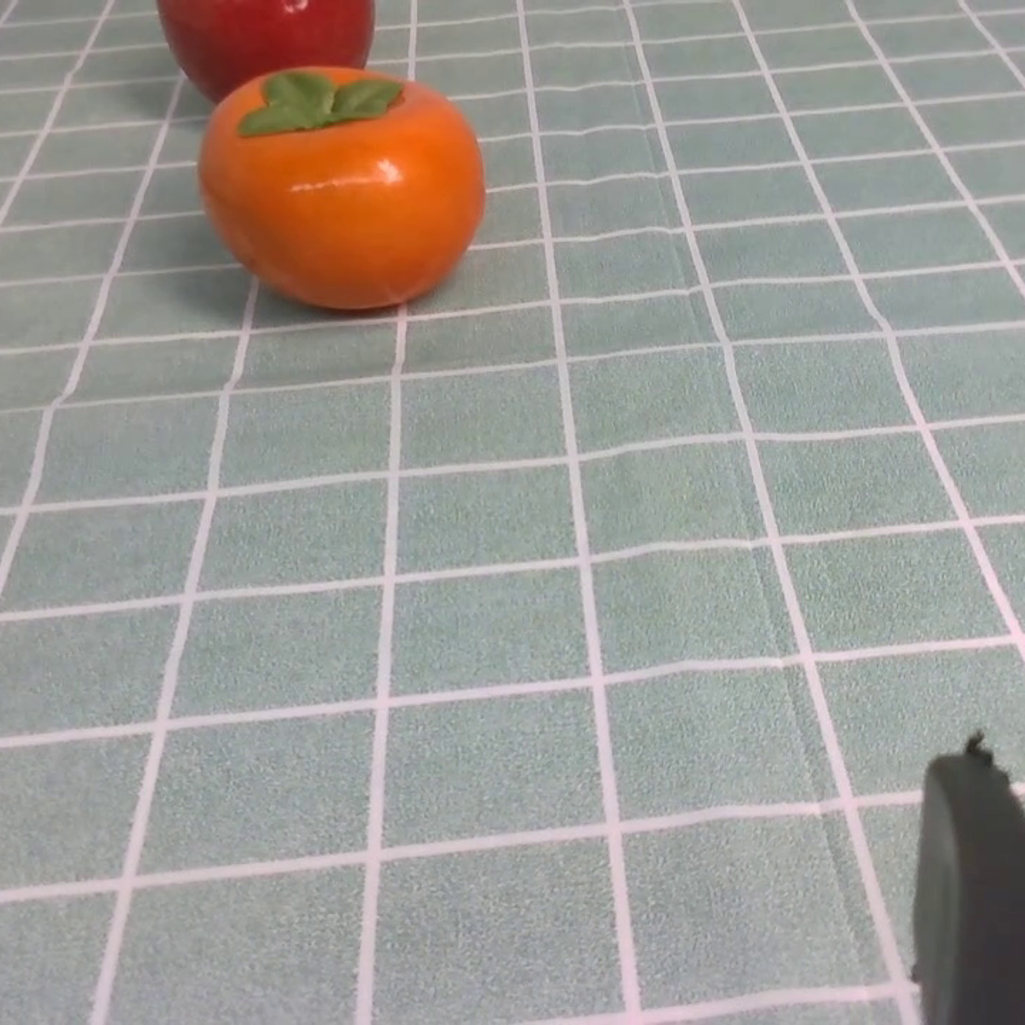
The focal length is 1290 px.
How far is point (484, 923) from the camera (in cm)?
24.3
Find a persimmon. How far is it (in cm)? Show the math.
Position in the image: (339, 158)
Endpoints: (200, 189), (484, 189)
Size in the image = 484 - 200 = 284 px
Physical size ≈ 8.3 cm
Distance from the camera = focal length · physical size / size in the image = 1290 · 8.3 / 284 = 37.7 cm
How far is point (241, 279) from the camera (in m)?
0.423
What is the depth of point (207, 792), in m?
0.269
